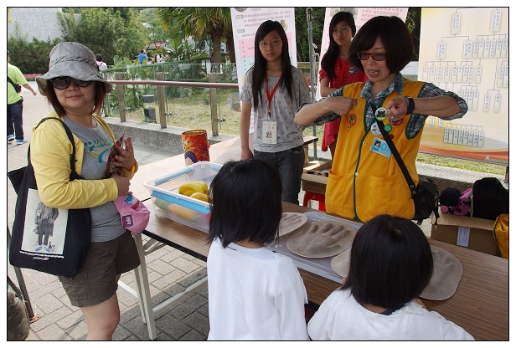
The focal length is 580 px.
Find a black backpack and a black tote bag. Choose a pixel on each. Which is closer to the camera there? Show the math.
Black backpack: pixel (489, 198), depth ≈ 300.4 cm
Black tote bag: pixel (48, 227), depth ≈ 208.2 cm
Depths: 208.2 < 300.4
Closer: black tote bag
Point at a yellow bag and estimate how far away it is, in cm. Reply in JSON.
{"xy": [502, 234], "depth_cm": 290.1}
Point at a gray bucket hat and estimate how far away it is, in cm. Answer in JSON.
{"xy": [71, 65], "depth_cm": 205.8}
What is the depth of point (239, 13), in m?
4.070
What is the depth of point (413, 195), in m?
2.344
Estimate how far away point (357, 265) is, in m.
1.674
